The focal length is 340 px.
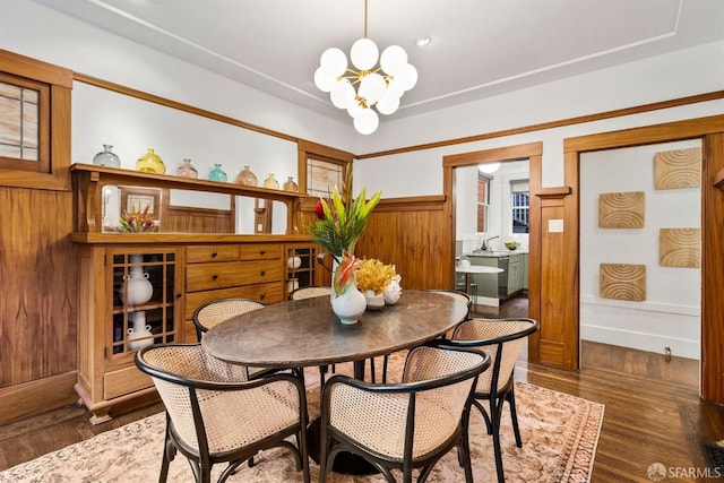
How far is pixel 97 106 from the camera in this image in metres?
2.61

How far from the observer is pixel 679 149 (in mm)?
3670

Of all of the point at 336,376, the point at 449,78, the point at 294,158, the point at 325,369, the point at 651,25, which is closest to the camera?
the point at 336,376

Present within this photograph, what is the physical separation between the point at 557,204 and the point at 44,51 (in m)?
4.42

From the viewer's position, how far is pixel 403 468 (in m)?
1.18

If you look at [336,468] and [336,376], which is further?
[336,468]

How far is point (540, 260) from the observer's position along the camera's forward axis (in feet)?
11.4

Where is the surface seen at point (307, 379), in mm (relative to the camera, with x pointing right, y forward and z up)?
(-481, 2961, -1211)

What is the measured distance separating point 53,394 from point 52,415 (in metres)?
0.15

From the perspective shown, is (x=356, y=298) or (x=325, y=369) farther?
(x=325, y=369)

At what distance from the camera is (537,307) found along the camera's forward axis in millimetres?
3480

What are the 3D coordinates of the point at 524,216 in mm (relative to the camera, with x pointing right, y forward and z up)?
(3689, 7668, 566)

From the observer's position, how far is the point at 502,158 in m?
3.69

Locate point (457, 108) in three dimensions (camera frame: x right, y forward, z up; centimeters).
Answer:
(115, 405, 160)

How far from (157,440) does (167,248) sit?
1286 mm

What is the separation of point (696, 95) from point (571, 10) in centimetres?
139

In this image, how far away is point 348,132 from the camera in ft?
15.8

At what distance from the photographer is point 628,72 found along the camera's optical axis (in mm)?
3059

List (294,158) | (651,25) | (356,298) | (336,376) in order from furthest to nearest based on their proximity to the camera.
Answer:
(294,158) → (651,25) → (356,298) → (336,376)

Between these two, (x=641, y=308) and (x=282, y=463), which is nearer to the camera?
(x=282, y=463)

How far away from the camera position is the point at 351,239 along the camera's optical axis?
1.87 metres

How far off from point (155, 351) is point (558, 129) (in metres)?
3.82

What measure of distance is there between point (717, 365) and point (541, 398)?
4.57 ft
